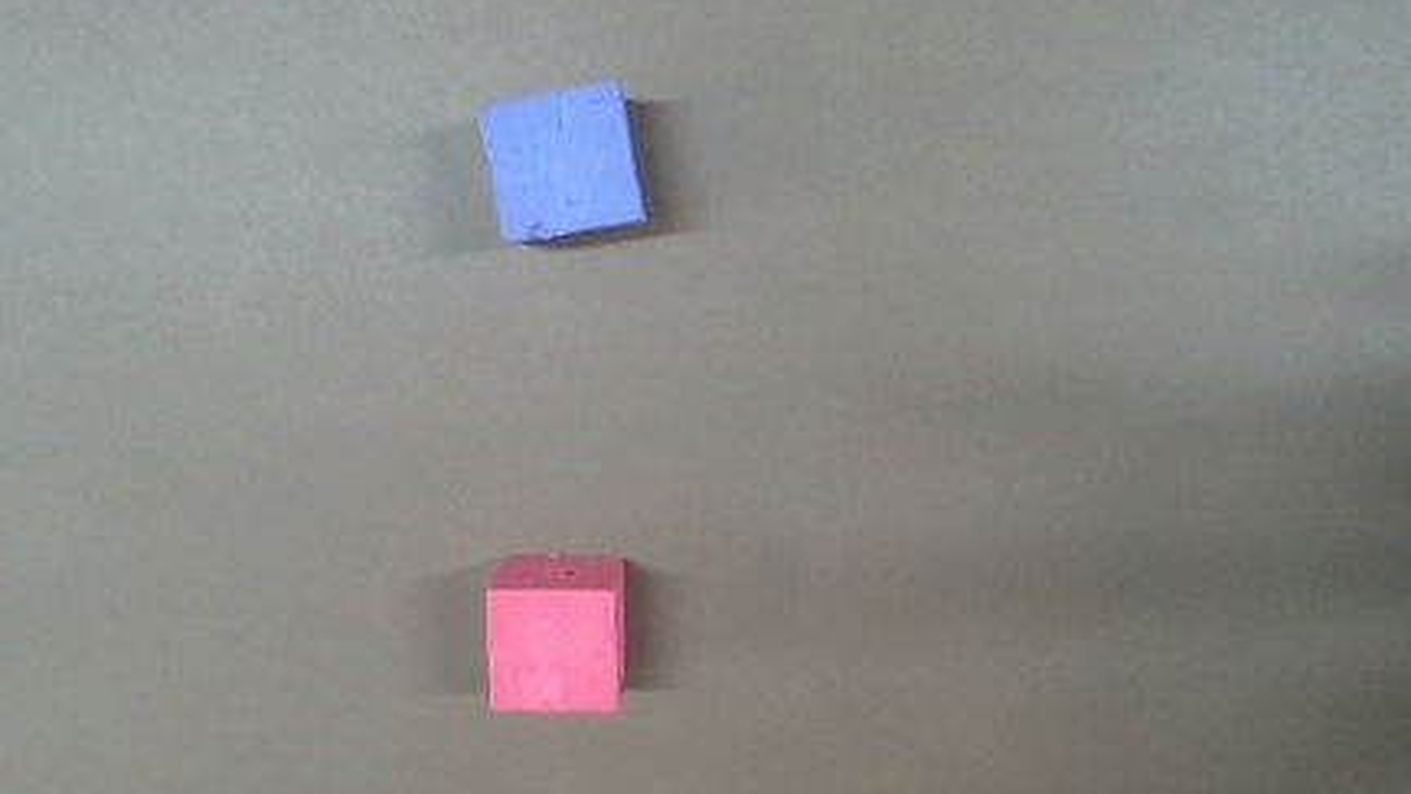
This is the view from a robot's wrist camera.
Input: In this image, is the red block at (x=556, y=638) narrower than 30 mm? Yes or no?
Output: no
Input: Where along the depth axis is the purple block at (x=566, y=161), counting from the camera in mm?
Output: ~541 mm
